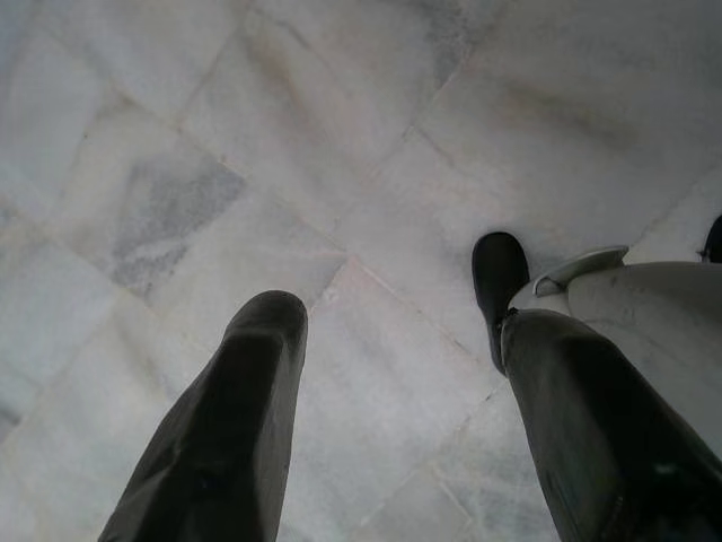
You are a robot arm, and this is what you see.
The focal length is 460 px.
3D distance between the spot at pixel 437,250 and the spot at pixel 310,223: 18.4 cm
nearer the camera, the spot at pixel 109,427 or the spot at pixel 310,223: The spot at pixel 310,223
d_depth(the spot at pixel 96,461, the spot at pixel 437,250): 14.1 cm
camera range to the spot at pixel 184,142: 68.4 cm
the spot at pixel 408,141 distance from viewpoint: 63.1 cm
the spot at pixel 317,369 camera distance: 68.7 cm
